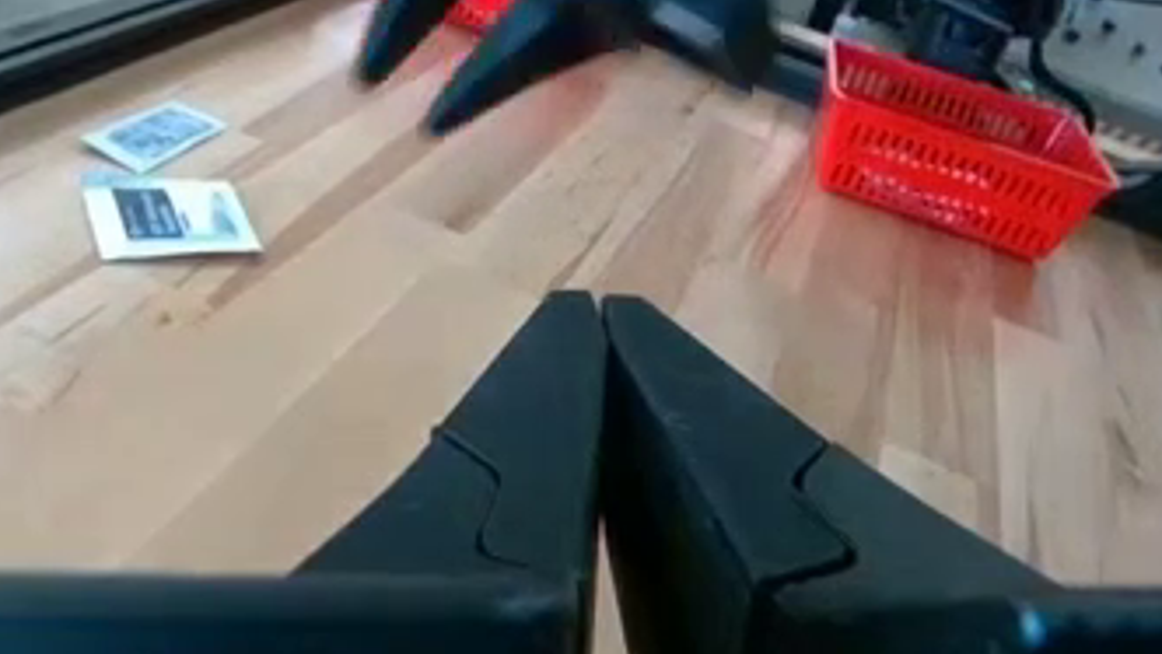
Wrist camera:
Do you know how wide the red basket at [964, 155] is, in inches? 5.9 inches
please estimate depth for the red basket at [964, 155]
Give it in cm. 58.1 centimeters
